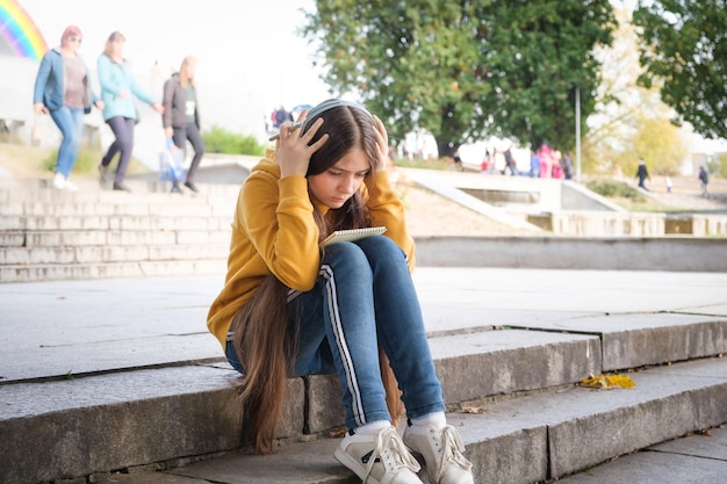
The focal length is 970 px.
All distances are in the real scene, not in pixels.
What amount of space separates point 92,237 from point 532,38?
24409 millimetres

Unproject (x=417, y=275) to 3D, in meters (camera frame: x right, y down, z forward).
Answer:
(0.64, 0.40, 11.50)

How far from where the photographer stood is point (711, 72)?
2248cm

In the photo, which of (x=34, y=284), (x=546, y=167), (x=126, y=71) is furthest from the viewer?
(x=546, y=167)

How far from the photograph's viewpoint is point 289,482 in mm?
2611

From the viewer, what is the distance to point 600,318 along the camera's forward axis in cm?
523

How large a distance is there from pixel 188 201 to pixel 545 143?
22.4m

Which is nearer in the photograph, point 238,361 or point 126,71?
point 238,361

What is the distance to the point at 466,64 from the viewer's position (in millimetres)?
33062

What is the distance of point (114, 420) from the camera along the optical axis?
8.59ft

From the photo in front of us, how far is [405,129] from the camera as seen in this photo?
3444 cm

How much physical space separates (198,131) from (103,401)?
13261 mm

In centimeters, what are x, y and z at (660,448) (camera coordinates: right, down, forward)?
(123, 86, 404)

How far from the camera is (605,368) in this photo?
4434mm

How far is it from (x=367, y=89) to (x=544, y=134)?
639cm

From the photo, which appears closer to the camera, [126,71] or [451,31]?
[126,71]

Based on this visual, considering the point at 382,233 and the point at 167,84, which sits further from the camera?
the point at 167,84

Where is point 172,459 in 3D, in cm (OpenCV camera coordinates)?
(-55, 62, 279)

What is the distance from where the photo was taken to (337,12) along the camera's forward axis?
3356 cm

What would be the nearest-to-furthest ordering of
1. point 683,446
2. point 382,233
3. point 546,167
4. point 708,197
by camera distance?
point 382,233 < point 683,446 < point 546,167 < point 708,197

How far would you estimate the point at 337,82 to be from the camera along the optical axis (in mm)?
33719

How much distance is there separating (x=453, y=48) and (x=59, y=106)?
21.0 metres

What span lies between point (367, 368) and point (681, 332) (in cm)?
266
